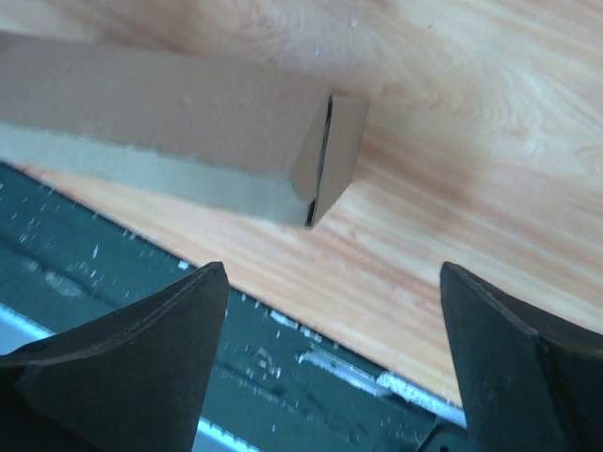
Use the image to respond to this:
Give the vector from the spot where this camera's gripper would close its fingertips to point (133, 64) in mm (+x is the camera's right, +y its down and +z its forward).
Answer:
(-67, -76, 1)

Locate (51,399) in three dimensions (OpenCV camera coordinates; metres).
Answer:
(-0.036, 0.025, 0.062)

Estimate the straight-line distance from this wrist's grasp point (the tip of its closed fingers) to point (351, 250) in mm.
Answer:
108

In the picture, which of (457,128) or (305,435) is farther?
(305,435)

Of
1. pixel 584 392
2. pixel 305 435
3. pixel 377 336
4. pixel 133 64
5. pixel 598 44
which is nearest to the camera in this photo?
pixel 584 392

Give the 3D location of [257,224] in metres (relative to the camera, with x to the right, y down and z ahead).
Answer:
(-0.028, -0.001, 0.267)

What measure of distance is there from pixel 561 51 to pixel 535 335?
0.597 ft

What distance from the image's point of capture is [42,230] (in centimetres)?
31.4

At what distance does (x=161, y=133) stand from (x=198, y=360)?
6.9 cm

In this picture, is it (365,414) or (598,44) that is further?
(365,414)

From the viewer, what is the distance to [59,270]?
1.047ft

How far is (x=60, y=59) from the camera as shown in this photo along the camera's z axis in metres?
0.154

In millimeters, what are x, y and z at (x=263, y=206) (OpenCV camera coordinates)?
(-12, -6, 129)

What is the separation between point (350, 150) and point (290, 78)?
6.8cm

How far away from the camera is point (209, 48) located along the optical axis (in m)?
0.243

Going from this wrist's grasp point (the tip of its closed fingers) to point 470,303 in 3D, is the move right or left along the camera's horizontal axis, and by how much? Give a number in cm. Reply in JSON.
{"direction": "right", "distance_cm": 4.1}

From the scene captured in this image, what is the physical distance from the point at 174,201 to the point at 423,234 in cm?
16.5

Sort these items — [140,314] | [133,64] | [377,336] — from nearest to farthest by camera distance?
[140,314] → [133,64] → [377,336]

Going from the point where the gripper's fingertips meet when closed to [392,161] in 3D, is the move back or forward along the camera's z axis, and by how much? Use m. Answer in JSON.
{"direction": "forward", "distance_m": 0.082}

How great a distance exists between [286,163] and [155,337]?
0.057 meters

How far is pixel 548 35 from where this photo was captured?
19.2 centimetres

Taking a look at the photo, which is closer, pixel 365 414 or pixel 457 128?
pixel 457 128

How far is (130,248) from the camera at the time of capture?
29.8cm

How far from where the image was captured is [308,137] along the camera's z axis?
12.8 centimetres

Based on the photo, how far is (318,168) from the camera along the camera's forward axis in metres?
0.144

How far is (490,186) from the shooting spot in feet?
0.722

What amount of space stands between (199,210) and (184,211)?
1.1cm
